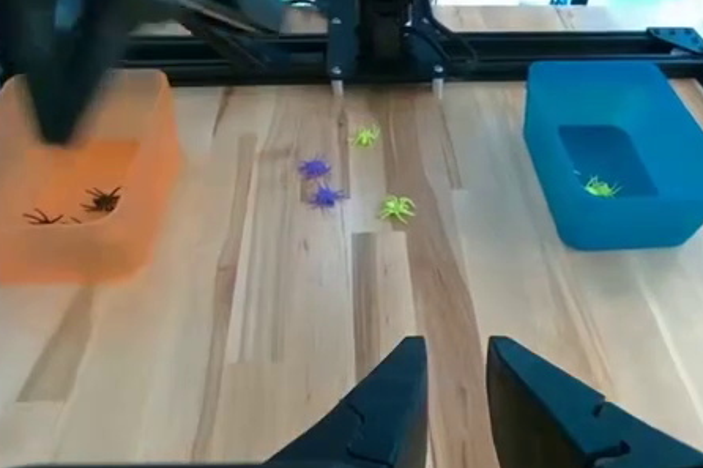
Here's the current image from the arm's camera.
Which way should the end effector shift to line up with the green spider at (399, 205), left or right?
left

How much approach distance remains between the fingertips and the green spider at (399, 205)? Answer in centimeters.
around 33.8 cm

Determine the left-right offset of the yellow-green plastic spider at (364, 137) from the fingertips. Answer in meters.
left 0.062 m

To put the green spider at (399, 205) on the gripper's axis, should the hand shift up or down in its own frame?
down

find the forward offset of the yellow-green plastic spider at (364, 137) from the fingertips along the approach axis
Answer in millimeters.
around 418 mm

